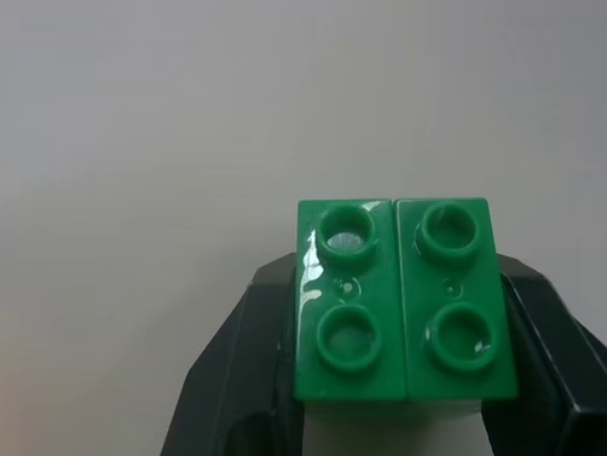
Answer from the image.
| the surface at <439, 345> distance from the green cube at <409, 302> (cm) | 0.8 |
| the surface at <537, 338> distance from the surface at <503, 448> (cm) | 2.0 |
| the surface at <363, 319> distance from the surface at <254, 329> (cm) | 1.6 |
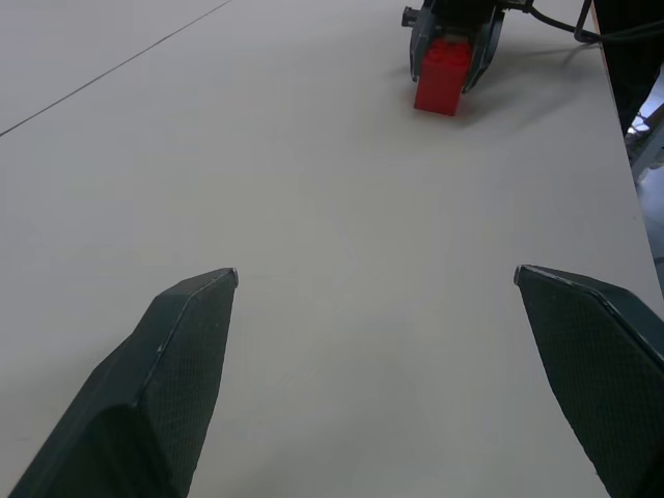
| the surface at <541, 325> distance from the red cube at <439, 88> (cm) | 22.5 |
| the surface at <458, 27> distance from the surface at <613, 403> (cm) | 28.1 |
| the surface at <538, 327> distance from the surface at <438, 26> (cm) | 25.8 |
